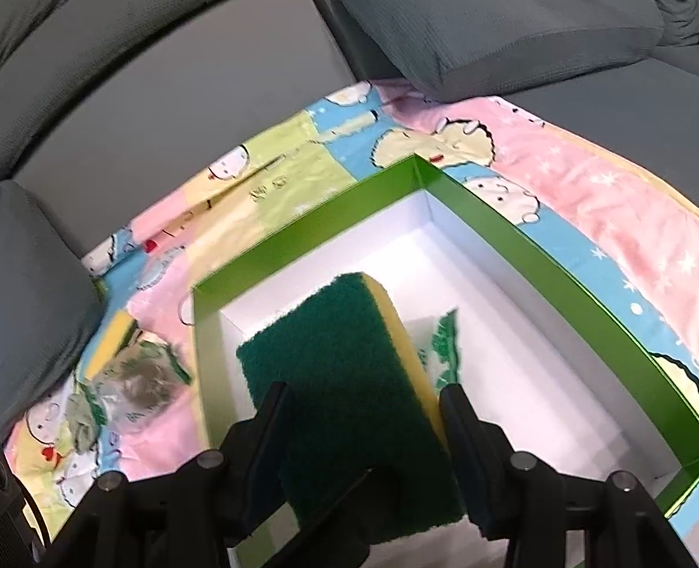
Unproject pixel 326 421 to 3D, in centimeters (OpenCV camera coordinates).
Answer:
(-0.8, 4.5, 11.2)

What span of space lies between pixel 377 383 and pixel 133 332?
1.182 ft

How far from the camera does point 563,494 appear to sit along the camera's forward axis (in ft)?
0.187

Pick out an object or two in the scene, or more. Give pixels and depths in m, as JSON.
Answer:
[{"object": "grey sofa", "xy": [163, 67], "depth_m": 0.458}, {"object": "open green-walled white box", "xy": [570, 282], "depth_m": 0.146}, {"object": "pastel cartoon blanket", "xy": [628, 213], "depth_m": 0.245}]

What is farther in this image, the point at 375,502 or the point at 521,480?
the point at 375,502

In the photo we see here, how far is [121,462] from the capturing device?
27.7 cm

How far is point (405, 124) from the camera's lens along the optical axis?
20.09 inches

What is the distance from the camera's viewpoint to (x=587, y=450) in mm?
149

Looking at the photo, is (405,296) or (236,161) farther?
(236,161)

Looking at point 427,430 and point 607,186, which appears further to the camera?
point 607,186

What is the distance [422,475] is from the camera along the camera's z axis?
9.5 cm

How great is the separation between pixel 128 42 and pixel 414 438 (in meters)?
0.657

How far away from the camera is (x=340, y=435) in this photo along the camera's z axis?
4.28 inches

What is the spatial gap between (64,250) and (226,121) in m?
0.353

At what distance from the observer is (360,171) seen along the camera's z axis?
0.416 m

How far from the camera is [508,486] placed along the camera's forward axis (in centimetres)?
6.6

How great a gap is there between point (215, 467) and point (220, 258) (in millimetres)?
378

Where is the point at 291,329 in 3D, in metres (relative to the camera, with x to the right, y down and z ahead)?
(-0.021, 0.016, 0.126)
